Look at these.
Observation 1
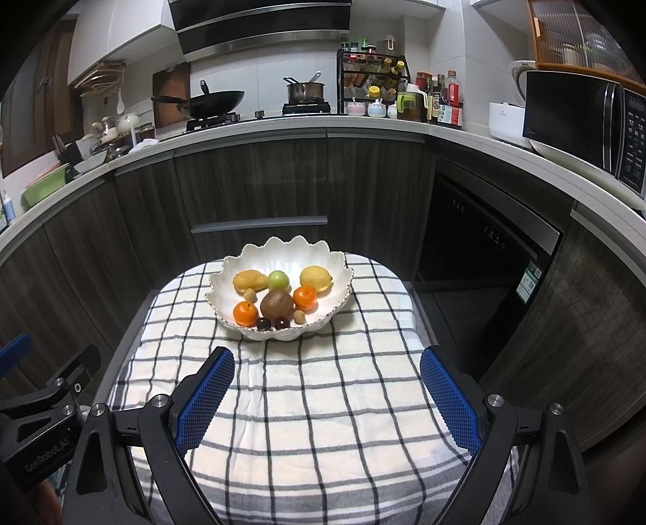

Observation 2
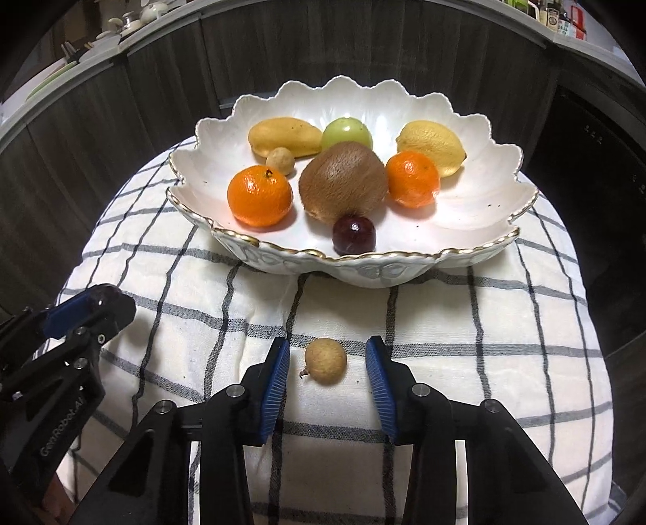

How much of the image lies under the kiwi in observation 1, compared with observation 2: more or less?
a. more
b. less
b. less
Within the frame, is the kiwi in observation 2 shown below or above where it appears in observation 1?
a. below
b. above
b. above
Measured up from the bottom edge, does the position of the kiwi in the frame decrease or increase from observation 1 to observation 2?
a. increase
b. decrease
a. increase
